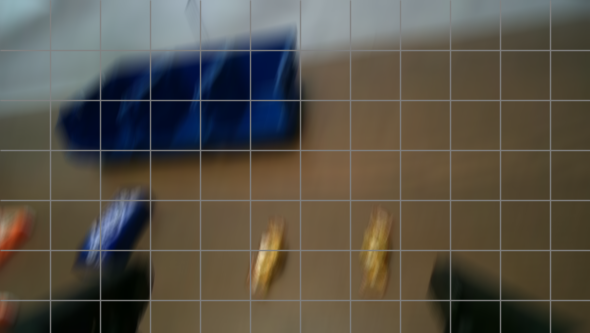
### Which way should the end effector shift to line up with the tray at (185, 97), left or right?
The side of the gripper that the tray at (185, 97) is on is the left.

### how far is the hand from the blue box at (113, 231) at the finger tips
The distance from the fingertips to the blue box at (113, 231) is 25 cm.

